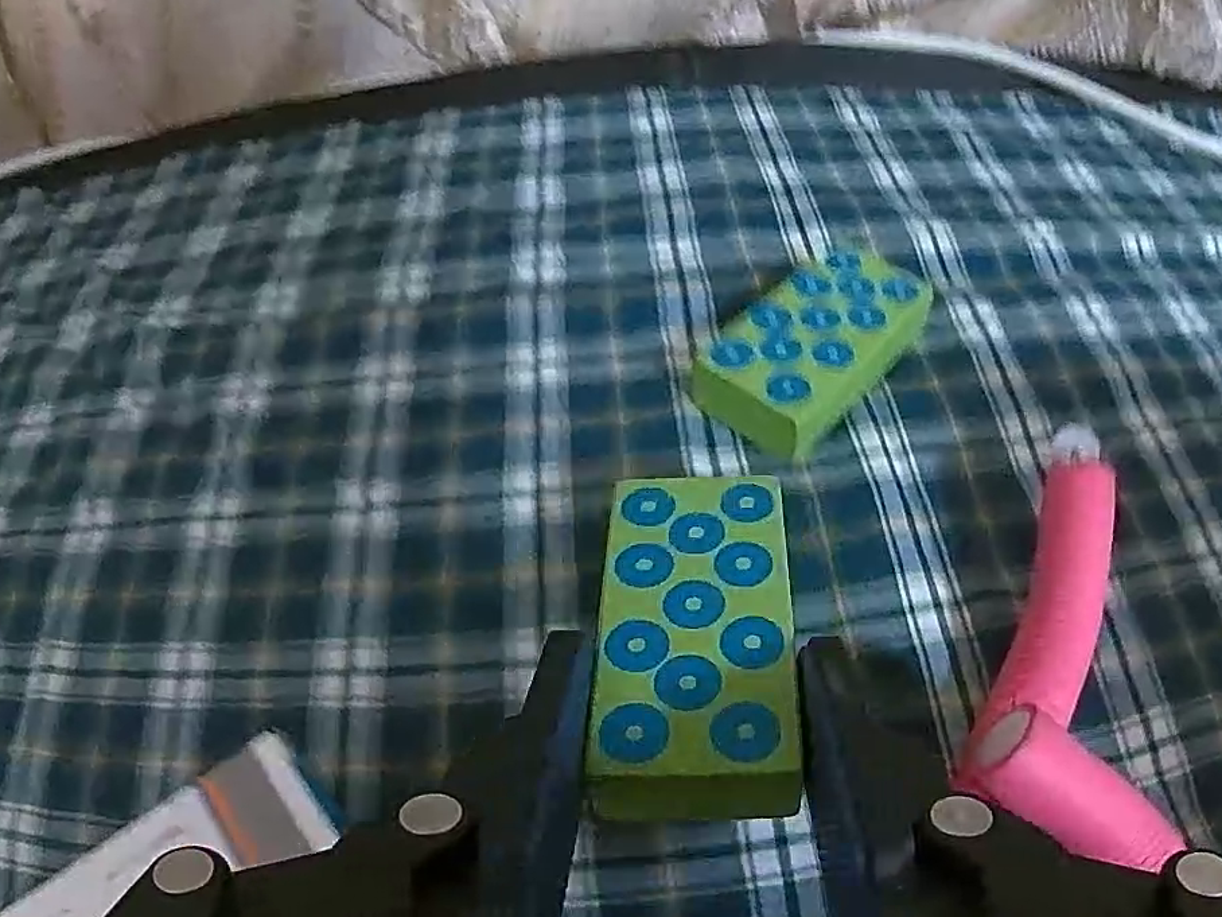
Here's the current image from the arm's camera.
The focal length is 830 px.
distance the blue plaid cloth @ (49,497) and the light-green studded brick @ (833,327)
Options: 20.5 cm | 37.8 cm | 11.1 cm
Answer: 20.5 cm
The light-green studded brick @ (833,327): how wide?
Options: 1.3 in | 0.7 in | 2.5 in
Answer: 1.3 in
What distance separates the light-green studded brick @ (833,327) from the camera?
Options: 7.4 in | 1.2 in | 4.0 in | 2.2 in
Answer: 7.4 in
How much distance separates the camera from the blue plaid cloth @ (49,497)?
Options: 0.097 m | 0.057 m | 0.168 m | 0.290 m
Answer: 0.168 m
